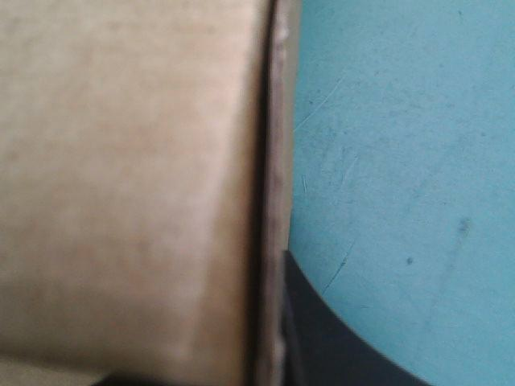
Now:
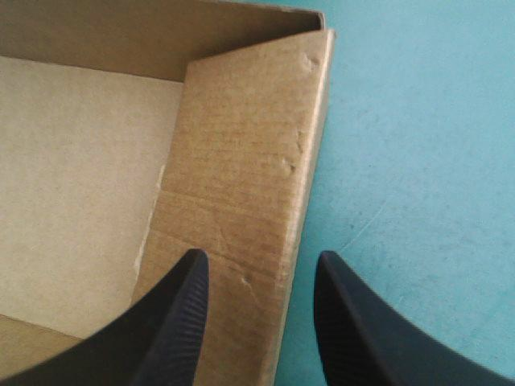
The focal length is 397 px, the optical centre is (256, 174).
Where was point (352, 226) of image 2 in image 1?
[311, 102]
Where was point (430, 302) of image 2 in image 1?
[382, 160]
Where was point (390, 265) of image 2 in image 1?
[346, 132]
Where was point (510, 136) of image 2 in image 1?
[449, 21]
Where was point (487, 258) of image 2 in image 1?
[433, 120]
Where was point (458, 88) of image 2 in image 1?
out of view
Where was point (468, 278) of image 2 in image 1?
[416, 137]
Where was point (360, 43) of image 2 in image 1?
out of view
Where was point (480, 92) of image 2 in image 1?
out of view
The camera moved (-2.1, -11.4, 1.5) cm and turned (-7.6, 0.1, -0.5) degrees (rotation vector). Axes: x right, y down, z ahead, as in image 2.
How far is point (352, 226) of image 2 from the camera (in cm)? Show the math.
Same point in image 1: (311, 102)
Lens distortion: small
With the camera's turn undone = (311, 102) rotated by (7.6, -0.1, 0.5) degrees = (313, 46)
Shift in y = 46 - 226 = -180 px
Pixels from centre = 46 - 174 = -128 px
Depth = (focal length · move down - pixels from centre · move ahead) / shift = (397 · (-11.4) - (-128) · 1.5) / (-180) = (-4525.8 - (-192)) / (-180) = -4333.8 / (-180) = 24.1 cm
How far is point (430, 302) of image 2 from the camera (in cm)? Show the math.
Same point in image 1: (382, 160)
Lens distortion: small
With the camera's turn undone = (382, 160) rotated by (7.6, -0.1, 0.5) degrees = (383, 108)
Shift in y = 108 - 302 = -194 px
Pixels from centre = 108 - 174 = -66 px
Depth = (focal length · move down - pixels from centre · move ahead) / shift = (397 · (-11.4) - (-66) · 1.5) / (-194) = (-4525.8 - (-99)) / (-194) = -4426.8 / (-194) = 22.8 cm
